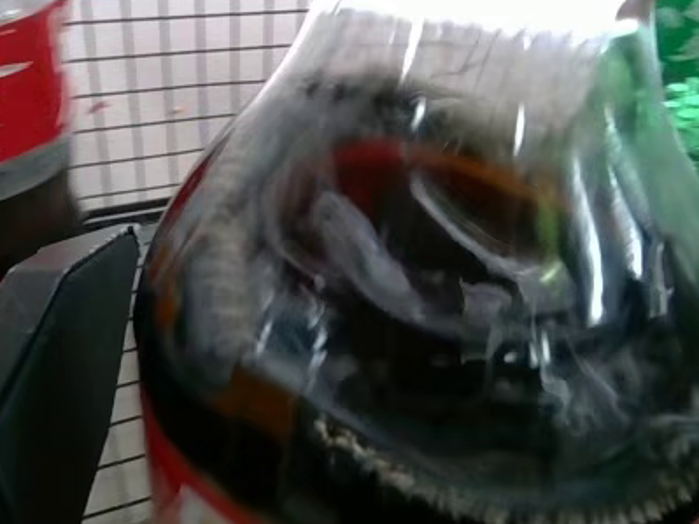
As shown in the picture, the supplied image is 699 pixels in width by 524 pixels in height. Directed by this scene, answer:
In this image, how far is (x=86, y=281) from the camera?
0.078 meters

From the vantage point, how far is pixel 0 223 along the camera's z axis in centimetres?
17.2

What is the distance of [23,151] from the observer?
0.165m

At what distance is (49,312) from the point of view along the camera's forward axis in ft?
0.228

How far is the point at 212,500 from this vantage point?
0.211ft

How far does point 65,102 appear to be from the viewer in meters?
0.175

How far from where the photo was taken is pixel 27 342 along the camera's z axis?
0.216ft

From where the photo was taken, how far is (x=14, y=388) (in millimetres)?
62

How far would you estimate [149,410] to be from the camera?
67 millimetres
